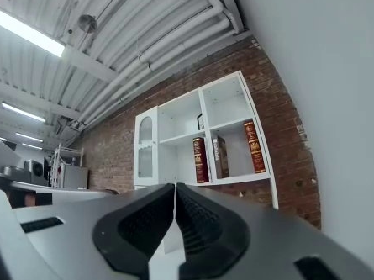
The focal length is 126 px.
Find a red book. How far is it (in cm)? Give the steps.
Position in the image: (198, 160)
Edges: (197, 138), (203, 182)
Apparent size = √((203 − 197)² + (182 − 138)²) = 44 px
Actual size ≈ 26.5 cm
Depth = focal length × actual size ÷ apparent size = 126 × 26.5 ÷ 44 = 75.9 cm
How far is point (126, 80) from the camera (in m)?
1.666
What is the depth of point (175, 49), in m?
1.219
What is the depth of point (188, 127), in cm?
113.0
